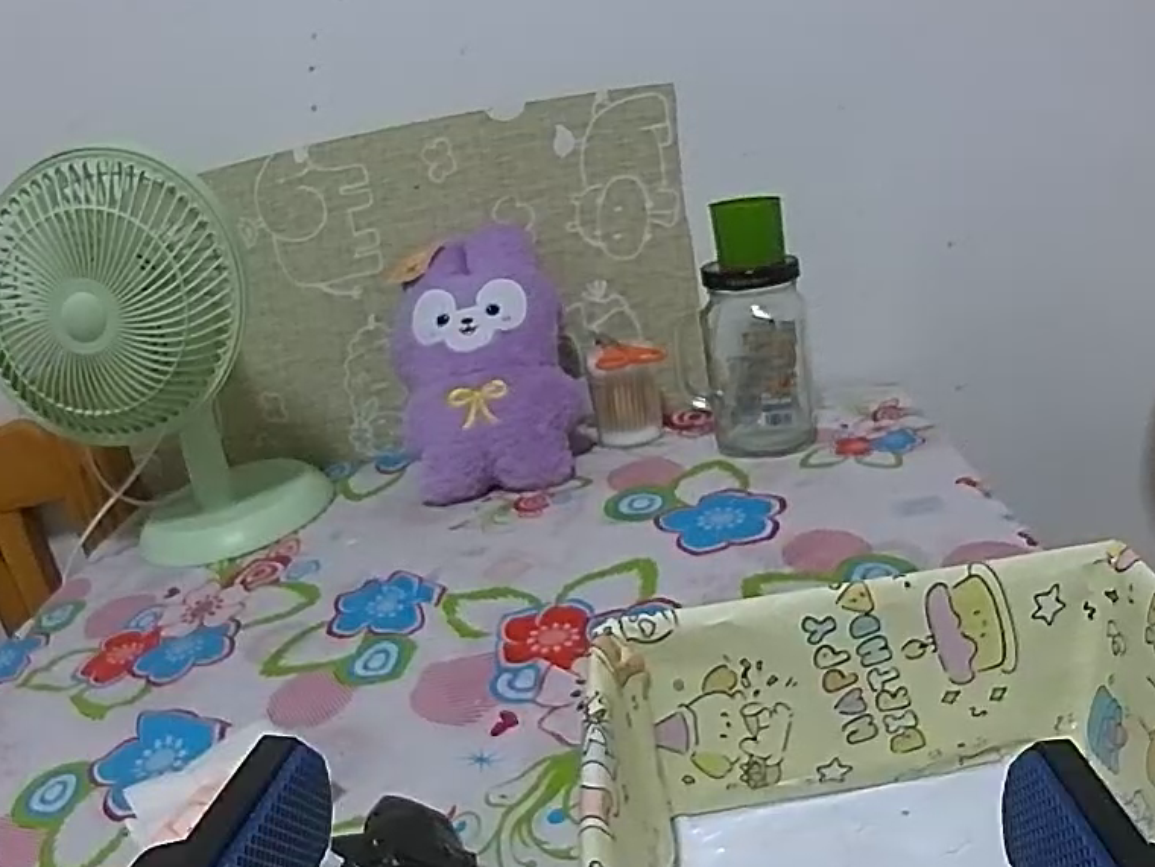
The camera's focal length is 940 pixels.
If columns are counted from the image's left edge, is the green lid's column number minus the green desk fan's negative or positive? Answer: positive
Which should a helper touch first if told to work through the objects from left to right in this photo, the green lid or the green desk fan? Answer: the green desk fan
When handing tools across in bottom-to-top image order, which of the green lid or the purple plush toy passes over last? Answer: the green lid
